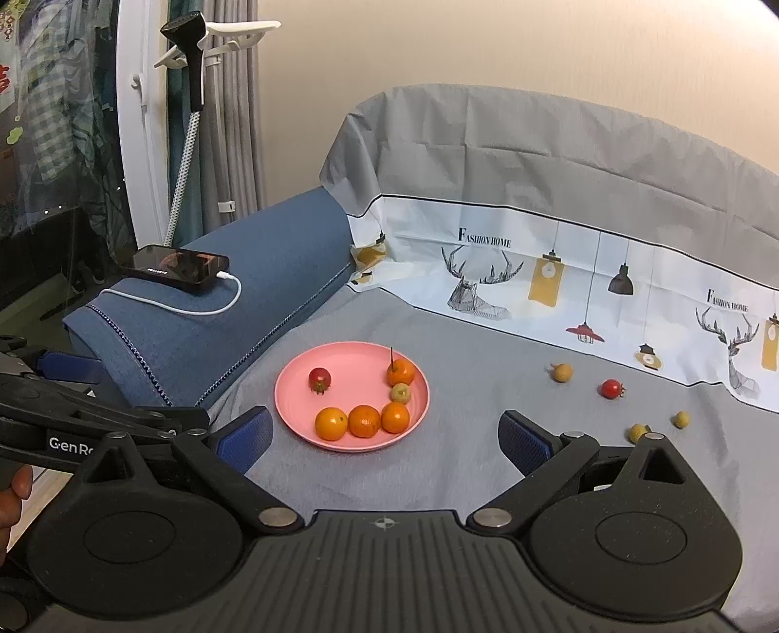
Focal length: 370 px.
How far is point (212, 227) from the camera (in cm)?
92.1
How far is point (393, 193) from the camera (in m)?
0.76
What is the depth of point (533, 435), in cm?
10.3
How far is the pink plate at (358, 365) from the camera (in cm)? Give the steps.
True size ≈ 19.9 cm
Edge pixels: (274, 397), (428, 397)
Apparent size = 428 − 274 = 154 px
Distance = focal length × true size ÷ apparent size = 370 × 19.9 ÷ 154 = 47.8 cm
